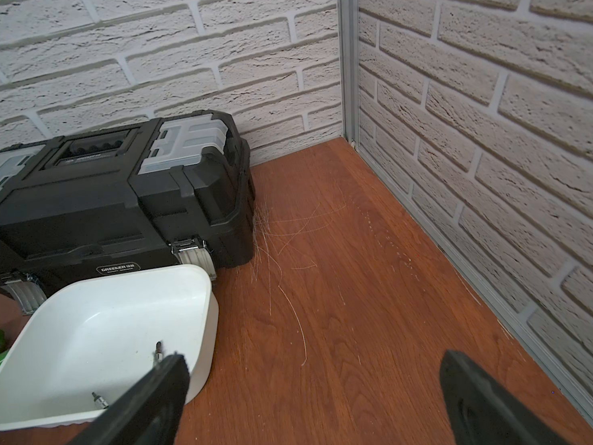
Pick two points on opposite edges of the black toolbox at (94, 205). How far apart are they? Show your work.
True span ~ 22.0 cm
Endpoints: (81, 134), (108, 274)
Span in pixels = sqrt((108 - 81)**2 + (274 - 134)**2) = 143 px
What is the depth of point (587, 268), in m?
0.272
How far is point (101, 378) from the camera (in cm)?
35.2
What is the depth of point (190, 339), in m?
0.373
